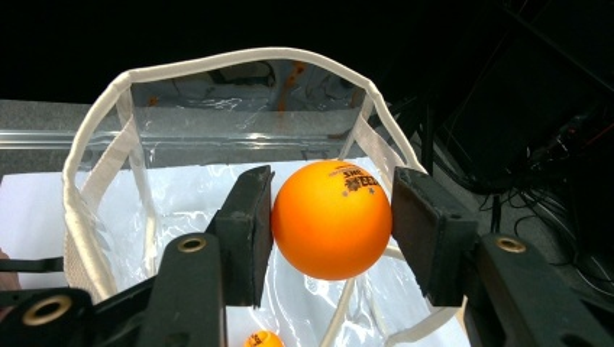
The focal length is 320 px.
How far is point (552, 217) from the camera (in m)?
1.529
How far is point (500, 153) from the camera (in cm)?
140.0
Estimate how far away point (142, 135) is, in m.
0.297
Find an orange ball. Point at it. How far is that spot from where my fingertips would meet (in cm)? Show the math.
Where the fingertips would meet: pixel (331, 191), depth ≈ 11.2 cm
Orange ball: pixel (332, 219), depth ≈ 7.7 cm
Ahead = object depth − fingertip depth = 7.7 − 11.2 = -3.5 cm
Right of the fingertips ≈ -0.2 cm
Down from the fingertips ≈ 0.5 cm
Total distance = √(ahead² + right² + down²) = √((-3.5)² + (-0.2)² + 0.5²) = 3.5 cm
